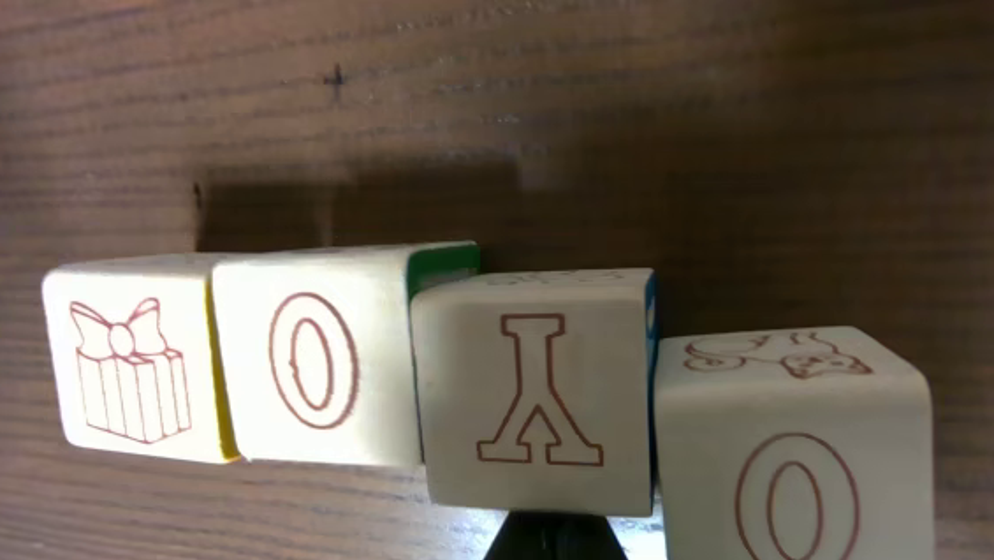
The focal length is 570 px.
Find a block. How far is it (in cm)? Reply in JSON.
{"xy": [794, 455], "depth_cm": 6.4}
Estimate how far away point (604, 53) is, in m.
0.091
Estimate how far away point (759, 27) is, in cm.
8.5
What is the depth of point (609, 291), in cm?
6.6
